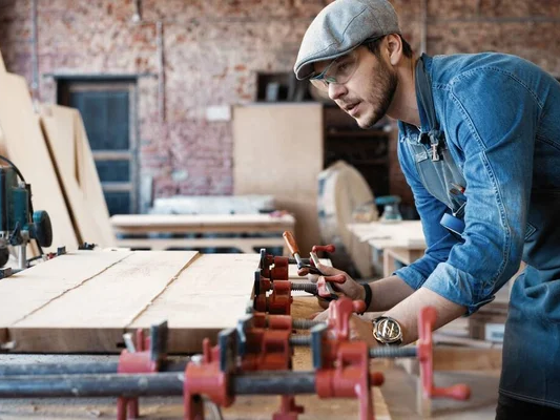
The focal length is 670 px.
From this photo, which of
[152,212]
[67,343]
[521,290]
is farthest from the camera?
[152,212]

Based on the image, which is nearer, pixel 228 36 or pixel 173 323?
pixel 173 323

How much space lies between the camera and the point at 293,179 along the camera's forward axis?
6706 mm

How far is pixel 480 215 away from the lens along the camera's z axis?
119 cm

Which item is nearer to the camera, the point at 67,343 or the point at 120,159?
the point at 67,343

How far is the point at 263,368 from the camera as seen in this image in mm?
903

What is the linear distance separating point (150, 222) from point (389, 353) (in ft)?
14.6

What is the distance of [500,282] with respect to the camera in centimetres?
119

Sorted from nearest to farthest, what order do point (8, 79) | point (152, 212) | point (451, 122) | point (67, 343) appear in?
1. point (67, 343)
2. point (451, 122)
3. point (8, 79)
4. point (152, 212)

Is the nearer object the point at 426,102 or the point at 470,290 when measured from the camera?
the point at 470,290

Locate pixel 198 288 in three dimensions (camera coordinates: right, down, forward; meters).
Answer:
(-0.17, 0.16, 1.36)

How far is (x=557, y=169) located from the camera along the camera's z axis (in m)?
1.38

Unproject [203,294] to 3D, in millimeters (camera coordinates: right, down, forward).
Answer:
(-148, 163, 1289)

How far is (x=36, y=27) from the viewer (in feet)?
23.3

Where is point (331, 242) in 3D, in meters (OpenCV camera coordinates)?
(0.49, 0.30, 6.35)

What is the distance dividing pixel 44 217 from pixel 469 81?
1.51 meters

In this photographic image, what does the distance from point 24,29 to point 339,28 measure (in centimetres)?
662

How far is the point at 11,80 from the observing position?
3.44 meters

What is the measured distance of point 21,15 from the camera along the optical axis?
280 inches

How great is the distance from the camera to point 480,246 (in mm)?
1175

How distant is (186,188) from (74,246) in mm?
3503

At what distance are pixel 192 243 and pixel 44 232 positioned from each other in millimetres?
2883

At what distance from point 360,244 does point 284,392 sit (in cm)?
550
